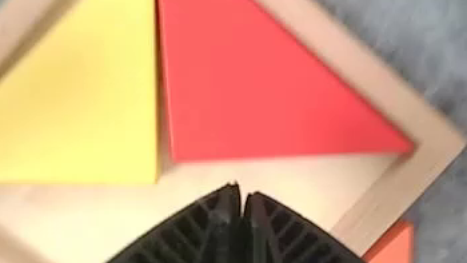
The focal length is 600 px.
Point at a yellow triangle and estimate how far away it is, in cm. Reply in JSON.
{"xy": [68, 116], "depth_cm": 16.6}
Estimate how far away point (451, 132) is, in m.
0.170
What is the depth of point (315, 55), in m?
0.166
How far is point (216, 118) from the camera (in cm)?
16.7
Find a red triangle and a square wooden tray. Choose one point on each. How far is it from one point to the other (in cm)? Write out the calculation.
Red triangle: at (250, 95), depth: about 16.6 cm
Square wooden tray: at (32, 239), depth: about 17.8 cm
Gap across the image: about 7.6 cm
Depth gap = 17.8 - 16.6 = 1.2 cm
Distance = sqrt(gap across the image^2 + depth gap^2) = sqrt(7.6^2 + 1.2^2) = 7.7 cm
